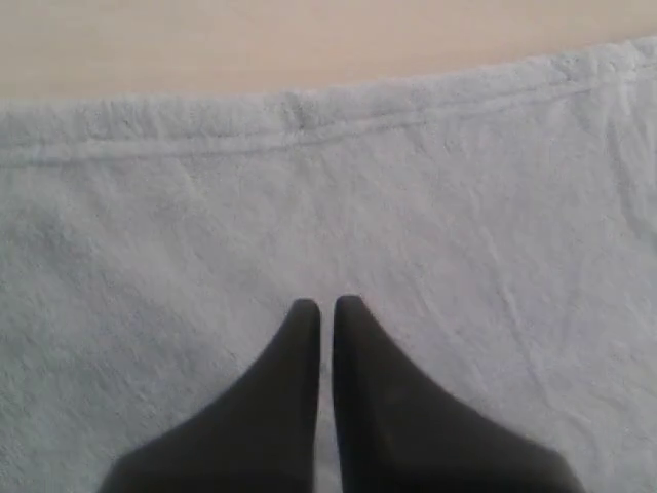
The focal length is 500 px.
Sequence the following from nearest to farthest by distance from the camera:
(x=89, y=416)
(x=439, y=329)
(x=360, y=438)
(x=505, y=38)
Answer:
(x=360, y=438) → (x=89, y=416) → (x=439, y=329) → (x=505, y=38)

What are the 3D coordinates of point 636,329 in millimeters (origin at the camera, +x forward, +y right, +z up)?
(254, 155, -53)

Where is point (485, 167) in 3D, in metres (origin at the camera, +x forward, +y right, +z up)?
(0.256, 0.080, 0.028)

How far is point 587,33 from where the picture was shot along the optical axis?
302mm

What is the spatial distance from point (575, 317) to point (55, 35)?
0.27 metres

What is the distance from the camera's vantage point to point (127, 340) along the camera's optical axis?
192 millimetres

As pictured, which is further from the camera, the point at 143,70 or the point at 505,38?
the point at 505,38

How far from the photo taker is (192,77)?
22.6cm

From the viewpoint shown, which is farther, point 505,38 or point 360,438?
point 505,38

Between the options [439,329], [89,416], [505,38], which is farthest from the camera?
[505,38]

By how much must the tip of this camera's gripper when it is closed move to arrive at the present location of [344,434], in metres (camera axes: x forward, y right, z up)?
(-0.021, 0.002, -0.009)

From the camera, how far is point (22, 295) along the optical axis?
187 millimetres

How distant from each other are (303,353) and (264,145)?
15.2cm

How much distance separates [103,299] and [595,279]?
0.23m

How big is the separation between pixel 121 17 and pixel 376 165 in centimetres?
13.1

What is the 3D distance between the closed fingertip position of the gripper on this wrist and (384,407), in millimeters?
50

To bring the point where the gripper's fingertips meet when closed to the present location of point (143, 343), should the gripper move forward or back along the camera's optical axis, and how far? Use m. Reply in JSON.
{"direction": "forward", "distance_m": 0.074}

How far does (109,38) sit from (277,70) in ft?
0.24

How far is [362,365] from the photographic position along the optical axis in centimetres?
8.4

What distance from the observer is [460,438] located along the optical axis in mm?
61

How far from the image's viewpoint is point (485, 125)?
26.3cm

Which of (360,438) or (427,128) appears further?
(427,128)

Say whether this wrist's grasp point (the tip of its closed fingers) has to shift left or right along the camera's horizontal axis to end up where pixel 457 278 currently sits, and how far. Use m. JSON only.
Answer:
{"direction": "right", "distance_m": 0.059}

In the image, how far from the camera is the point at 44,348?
0.18 metres

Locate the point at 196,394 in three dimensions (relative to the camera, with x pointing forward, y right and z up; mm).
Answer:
(194, -50, -65)

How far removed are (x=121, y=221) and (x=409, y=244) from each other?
0.408 ft

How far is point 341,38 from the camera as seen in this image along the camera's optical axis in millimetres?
253
